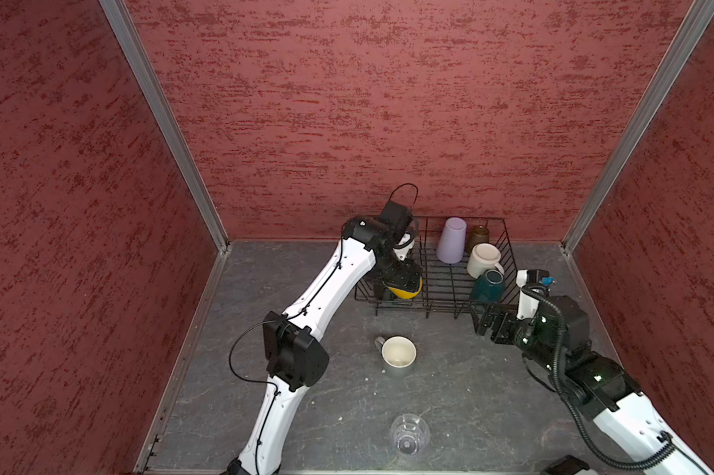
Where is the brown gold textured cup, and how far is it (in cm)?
(480, 234), 112.9 cm
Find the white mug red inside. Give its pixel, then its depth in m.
(484, 257), 1.066 m
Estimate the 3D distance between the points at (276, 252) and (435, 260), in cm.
52.6
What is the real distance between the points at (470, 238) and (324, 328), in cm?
70.5
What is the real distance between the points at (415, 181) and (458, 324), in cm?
43.9
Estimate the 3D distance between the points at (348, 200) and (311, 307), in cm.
62.9
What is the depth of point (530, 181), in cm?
108.5
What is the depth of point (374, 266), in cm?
65.7
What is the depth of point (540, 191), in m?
1.12
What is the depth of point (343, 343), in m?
1.01
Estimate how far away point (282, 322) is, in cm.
56.6
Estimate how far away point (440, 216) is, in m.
1.17
